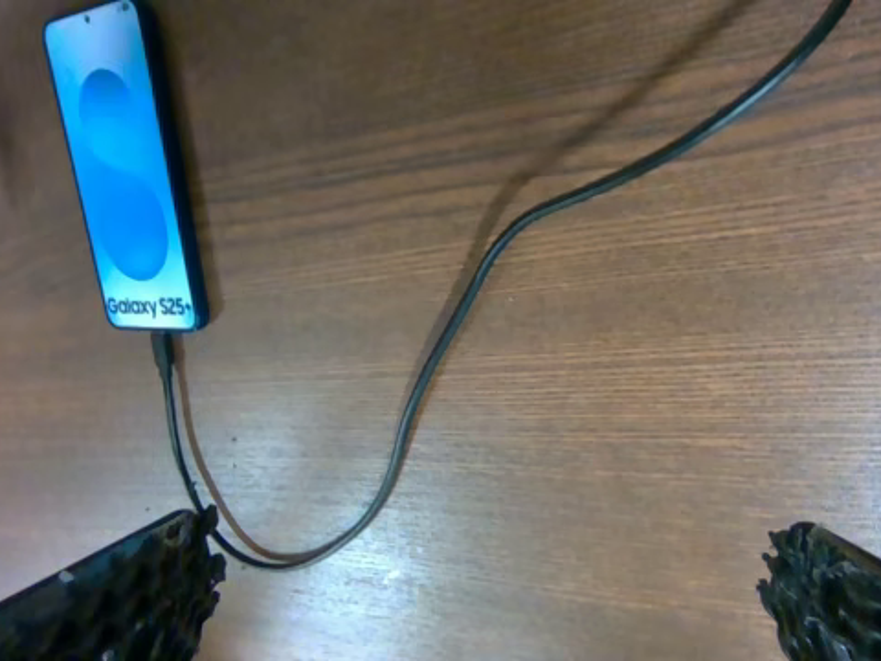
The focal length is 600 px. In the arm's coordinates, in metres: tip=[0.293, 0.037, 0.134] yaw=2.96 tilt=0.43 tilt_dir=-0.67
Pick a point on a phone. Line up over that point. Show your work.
Phone: pixel (103, 39)
Spot straight below the gripper: (645, 341)
Offset right in the image ≈ -0.263 m
Offset up in the image ≈ 0.126 m
Image right, in the arm's axes = (cos(yaw), sin(yaw)) = (cos(2.96), sin(2.96)) = (-0.984, 0.181)
Image up, in the arm's axes = (-sin(yaw), cos(yaw)) = (-0.181, -0.984)
Move = offset right × image right + offset up × image up = -0.263 × (-0.984, 0.181) + 0.126 × (-0.181, -0.984) = (0.236, -0.172) m
New position = tip + move = (0.293, 0.037) + (0.236, -0.172) = (0.529, -0.135) m
Length of the move = √(0.236² + (-0.172)²) = 0.292 m
Lined up before moving (within 0.02 m)? 0.292 ≥ 0.02, so no
